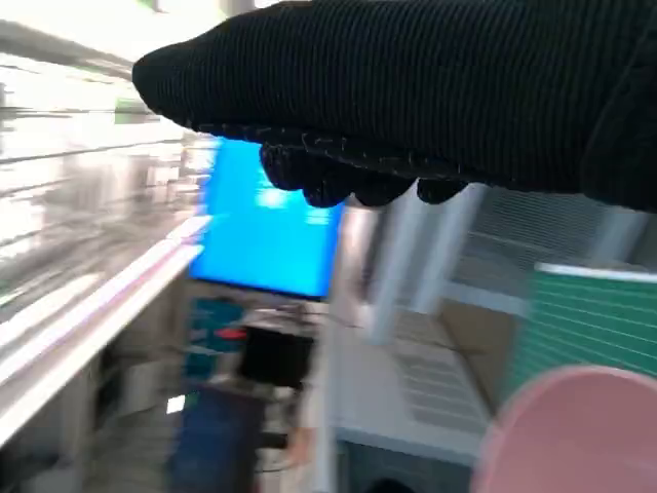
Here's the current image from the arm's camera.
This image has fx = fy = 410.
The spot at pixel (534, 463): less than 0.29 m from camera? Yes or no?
yes

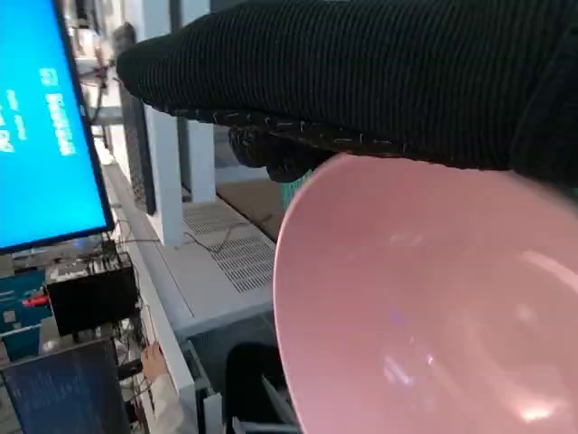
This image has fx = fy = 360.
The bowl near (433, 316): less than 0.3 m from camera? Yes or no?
yes

